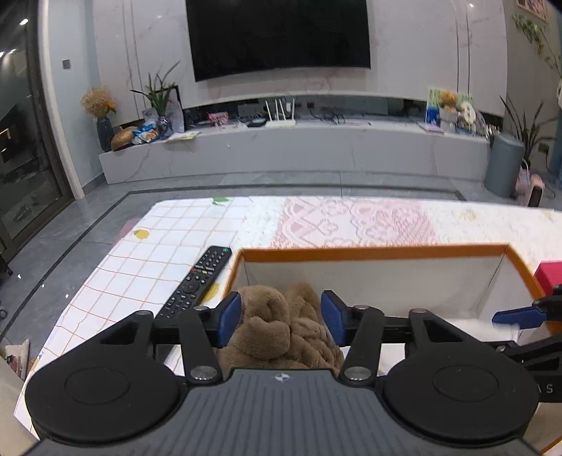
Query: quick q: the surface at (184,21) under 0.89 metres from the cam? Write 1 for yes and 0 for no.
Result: 0
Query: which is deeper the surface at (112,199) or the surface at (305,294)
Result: the surface at (112,199)
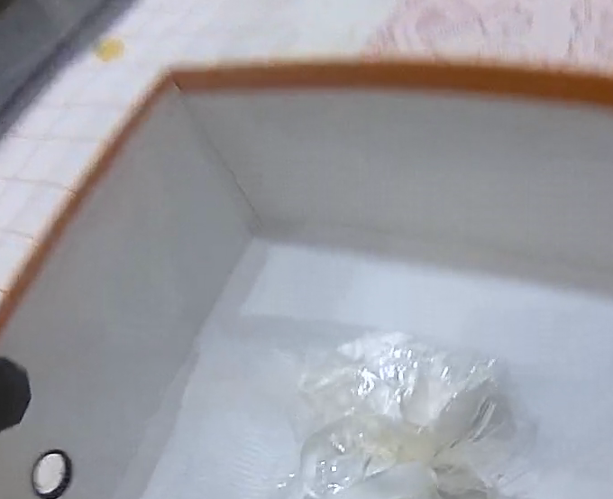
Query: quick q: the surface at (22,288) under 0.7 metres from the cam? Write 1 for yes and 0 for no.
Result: 1
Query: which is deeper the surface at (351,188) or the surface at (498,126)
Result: the surface at (351,188)
